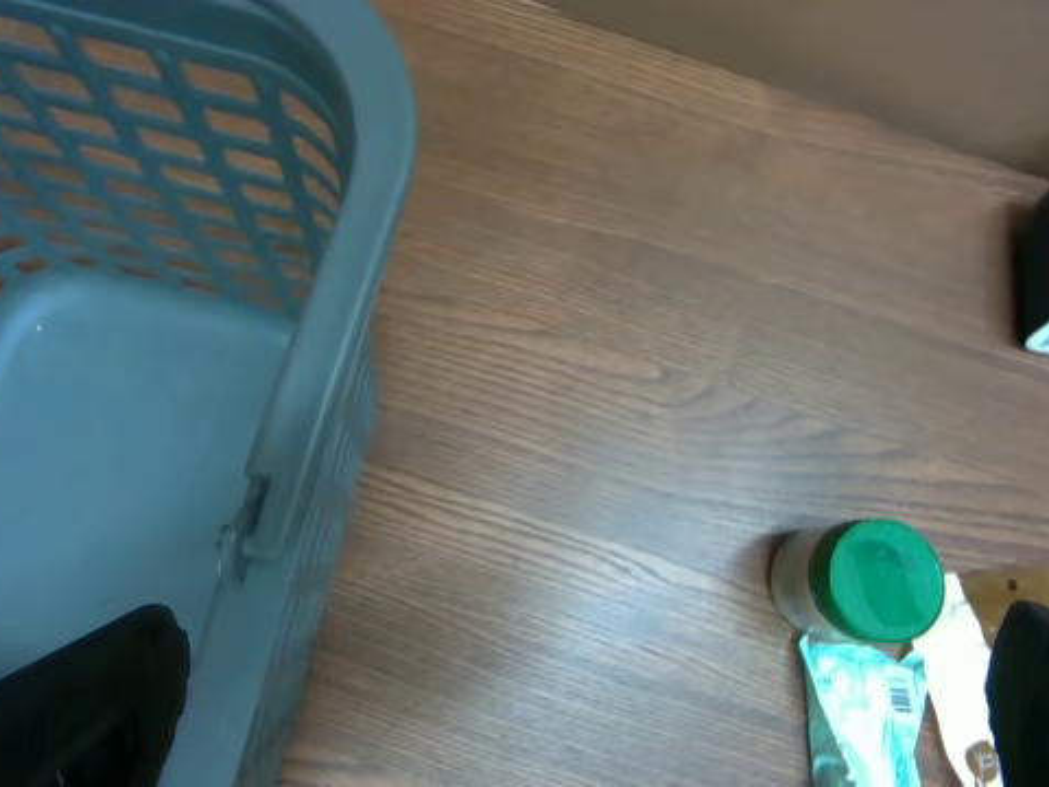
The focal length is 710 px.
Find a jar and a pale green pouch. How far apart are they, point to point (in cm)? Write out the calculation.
Jar: pixel (855, 571), depth ≈ 37.6 cm
Pale green pouch: pixel (864, 687), depth ≈ 42.0 cm
Difference in the image plane ≈ 8.4 cm
Depth difference = 42.0 - 37.6 = 4.4 cm
Straight-line distance = √(difference in the image plane² + depth difference²) = √(8.4² + 4.4²) = 9.5 cm
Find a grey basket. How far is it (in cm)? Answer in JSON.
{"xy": [127, 241], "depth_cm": 38.0}
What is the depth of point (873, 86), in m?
0.537
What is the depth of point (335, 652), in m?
0.417
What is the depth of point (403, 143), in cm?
19.5
